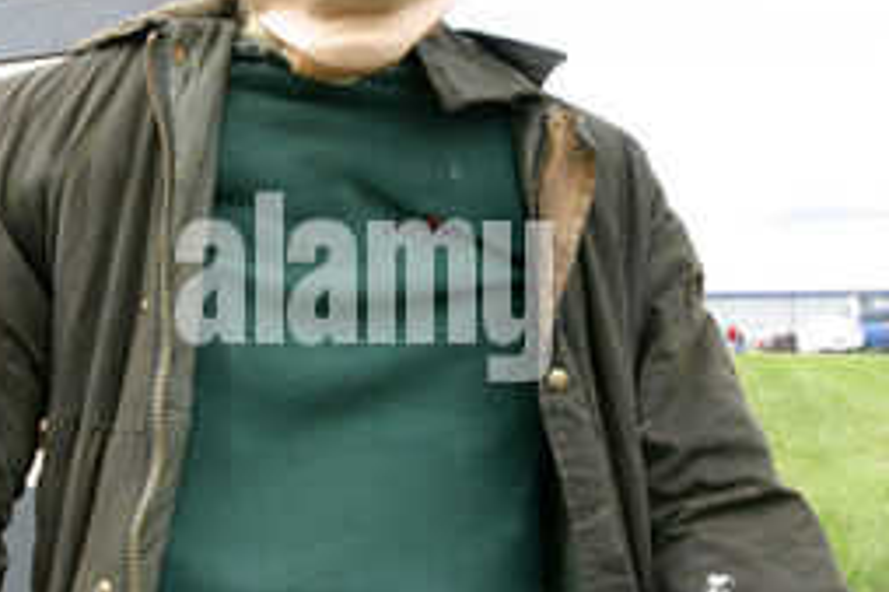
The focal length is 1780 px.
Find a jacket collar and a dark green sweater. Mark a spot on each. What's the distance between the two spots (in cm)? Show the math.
Jacket collar: at (439, 54), depth ≈ 138.3 cm
Dark green sweater: at (351, 429), depth ≈ 127.8 cm
Difference in the image plane ≈ 29.3 cm
Depth difference = 138.3 - 127.8 = 10.5 cm
Total distance = √(difference in the image plane² + depth difference²) = √(29.3² + 10.5²) = 31.1 cm
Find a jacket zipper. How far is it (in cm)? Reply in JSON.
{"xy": [134, 530], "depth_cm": 121.6}
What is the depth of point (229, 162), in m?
1.321
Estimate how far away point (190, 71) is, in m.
1.320
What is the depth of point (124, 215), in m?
1.295
